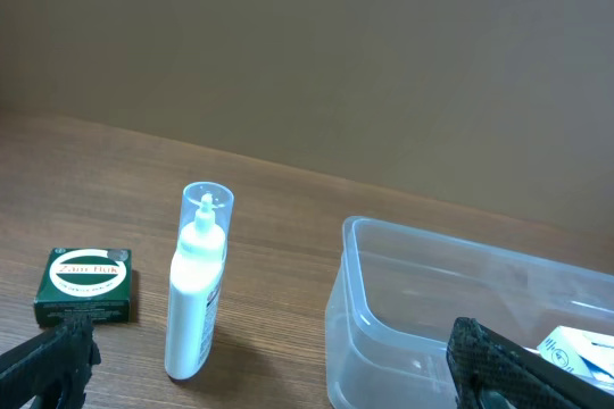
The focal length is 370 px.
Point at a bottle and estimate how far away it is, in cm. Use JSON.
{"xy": [198, 260], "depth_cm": 21.1}
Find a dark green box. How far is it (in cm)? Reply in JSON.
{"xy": [84, 289], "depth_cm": 27.6}
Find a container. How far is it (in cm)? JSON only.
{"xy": [421, 277], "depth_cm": 32.9}
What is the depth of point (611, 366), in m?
0.27
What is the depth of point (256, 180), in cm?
54.8
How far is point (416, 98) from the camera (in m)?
0.55
